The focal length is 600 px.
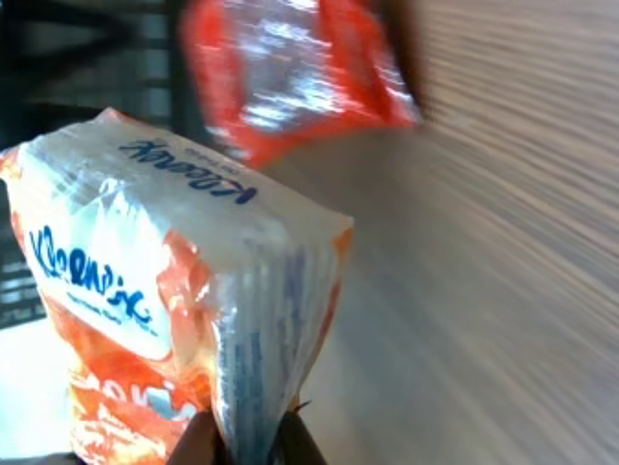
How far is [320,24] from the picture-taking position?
0.707 feet

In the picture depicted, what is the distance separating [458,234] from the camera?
20.0 centimetres

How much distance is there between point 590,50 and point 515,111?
1.13 inches

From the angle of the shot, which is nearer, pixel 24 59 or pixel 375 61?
pixel 375 61

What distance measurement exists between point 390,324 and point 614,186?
0.131m

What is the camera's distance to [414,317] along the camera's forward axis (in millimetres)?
236

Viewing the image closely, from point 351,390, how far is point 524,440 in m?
0.134

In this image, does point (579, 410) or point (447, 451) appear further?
point (447, 451)

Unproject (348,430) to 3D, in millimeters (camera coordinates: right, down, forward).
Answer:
(19, 105, 321)

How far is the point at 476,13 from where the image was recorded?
6.96 inches

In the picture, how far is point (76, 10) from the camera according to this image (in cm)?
31.5

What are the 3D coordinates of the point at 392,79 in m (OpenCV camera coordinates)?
(0.028, -0.053, 0.208)

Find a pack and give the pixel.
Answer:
[155,315]

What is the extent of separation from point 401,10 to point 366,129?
0.177 feet

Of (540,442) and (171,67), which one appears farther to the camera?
(171,67)

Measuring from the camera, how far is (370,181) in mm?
256

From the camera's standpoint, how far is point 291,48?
0.236 meters

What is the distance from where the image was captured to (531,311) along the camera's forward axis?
0.563 ft
